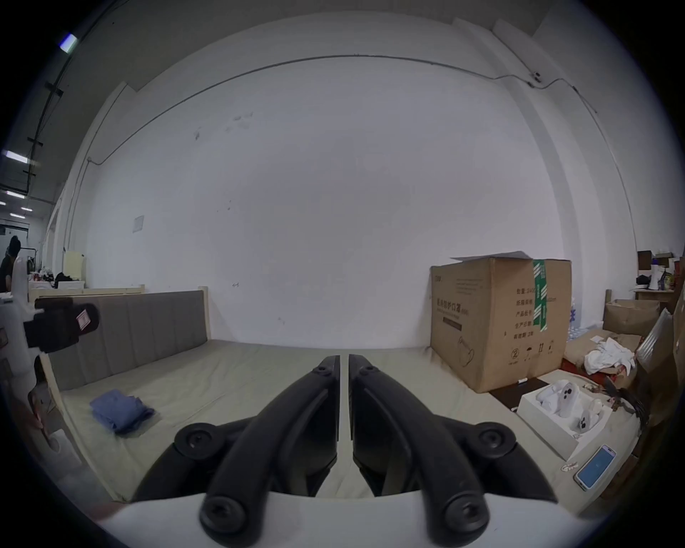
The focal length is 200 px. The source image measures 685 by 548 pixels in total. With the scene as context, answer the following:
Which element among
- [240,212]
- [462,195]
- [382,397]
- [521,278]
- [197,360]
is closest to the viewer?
[382,397]

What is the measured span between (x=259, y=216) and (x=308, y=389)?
135.4 cm

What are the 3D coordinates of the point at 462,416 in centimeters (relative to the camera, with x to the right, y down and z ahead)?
(35.8, 42.3, 43.6)

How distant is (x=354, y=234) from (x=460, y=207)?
2.406 ft

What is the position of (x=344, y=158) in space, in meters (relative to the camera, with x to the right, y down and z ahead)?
(0.011, -0.772, 1.216)

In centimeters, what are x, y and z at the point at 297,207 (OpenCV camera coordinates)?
(-28.7, -42.3, 122.4)

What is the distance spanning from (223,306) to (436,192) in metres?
1.625

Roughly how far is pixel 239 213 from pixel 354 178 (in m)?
0.813

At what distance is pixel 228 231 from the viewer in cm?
125.0

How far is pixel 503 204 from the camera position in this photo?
3.641 ft

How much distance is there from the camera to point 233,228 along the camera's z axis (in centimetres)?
124.8

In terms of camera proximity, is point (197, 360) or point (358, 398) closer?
point (358, 398)

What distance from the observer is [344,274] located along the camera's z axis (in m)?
1.192

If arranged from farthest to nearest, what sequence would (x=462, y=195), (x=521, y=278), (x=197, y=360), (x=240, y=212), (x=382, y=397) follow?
(x=240, y=212)
(x=462, y=195)
(x=197, y=360)
(x=521, y=278)
(x=382, y=397)

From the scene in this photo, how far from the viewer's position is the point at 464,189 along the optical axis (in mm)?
1142

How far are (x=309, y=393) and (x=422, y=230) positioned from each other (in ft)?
4.091

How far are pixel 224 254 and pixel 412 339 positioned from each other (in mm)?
1358

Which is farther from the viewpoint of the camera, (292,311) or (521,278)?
(292,311)

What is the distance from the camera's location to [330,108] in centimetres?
123.9

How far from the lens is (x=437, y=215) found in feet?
3.801

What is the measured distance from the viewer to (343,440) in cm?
40.5

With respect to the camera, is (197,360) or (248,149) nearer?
(197,360)

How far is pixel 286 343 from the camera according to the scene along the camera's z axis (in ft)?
3.933
